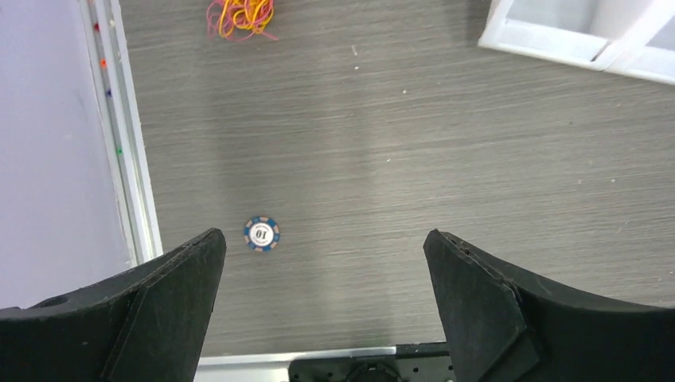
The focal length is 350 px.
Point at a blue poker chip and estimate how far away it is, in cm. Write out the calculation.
Pixel: (261, 228)
Edge pixels: (243, 233), (279, 233)
Size in pixels = 279 − 243 = 36 px
Physical size ≈ 4.1 cm
Distance from the camera = focal length × physical size / size in pixels = 350 × 4.1 / 36 = 39.9 cm
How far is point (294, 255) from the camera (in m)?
0.393
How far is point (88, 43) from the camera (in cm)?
38.9
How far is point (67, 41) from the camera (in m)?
0.381
